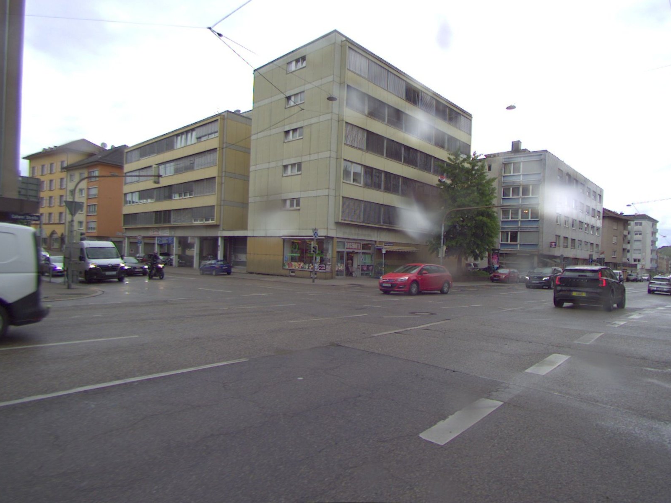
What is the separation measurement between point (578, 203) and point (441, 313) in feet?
209

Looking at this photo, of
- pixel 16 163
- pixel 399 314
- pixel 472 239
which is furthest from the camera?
pixel 472 239

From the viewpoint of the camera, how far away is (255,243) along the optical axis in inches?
1583

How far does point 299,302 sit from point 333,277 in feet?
63.8

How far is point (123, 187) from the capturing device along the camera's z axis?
62.7m

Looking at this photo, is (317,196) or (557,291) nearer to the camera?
(557,291)

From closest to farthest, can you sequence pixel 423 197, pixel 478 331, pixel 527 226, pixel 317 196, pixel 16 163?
pixel 478 331 → pixel 16 163 → pixel 317 196 → pixel 423 197 → pixel 527 226

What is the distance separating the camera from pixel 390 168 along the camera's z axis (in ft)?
127

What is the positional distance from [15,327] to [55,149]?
89.4 meters

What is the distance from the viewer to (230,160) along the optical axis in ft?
148

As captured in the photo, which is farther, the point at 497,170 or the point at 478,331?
the point at 497,170

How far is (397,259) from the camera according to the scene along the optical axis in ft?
134

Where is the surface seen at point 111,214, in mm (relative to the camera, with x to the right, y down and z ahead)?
(-38043, -6042, 72180)

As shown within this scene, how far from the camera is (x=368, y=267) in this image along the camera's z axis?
1499 inches

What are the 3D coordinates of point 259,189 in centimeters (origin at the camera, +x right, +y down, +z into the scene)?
(-719, -566, 3981)

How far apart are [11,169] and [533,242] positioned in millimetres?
49555

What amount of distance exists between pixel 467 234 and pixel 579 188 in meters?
37.4

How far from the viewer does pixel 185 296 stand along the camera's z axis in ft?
45.5

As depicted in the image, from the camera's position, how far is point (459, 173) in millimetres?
41137

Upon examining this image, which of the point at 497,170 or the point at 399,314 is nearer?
the point at 399,314

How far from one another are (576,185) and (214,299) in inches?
2503

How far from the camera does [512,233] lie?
55.3 m

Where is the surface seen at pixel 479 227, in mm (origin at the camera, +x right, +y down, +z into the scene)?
(13473, -2160, 38060)
